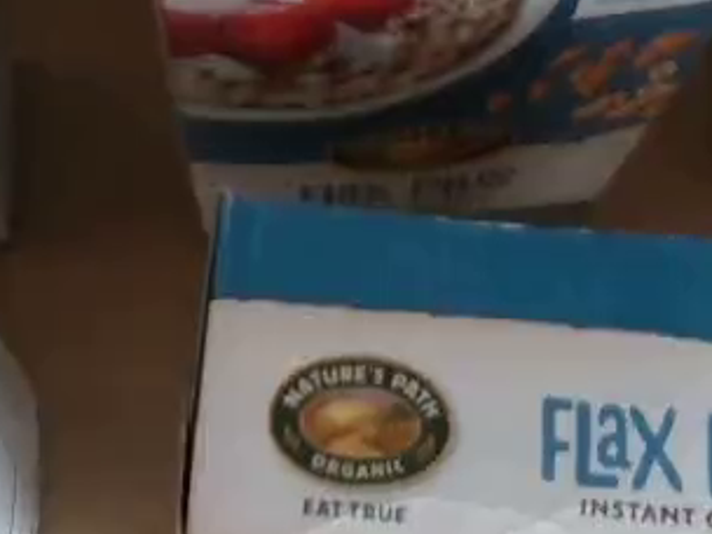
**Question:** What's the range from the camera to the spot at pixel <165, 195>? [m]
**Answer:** ~0.444m

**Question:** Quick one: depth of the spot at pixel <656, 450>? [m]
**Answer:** ~0.229m

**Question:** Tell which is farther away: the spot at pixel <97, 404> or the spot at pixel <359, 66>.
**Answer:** The spot at pixel <97, 404>

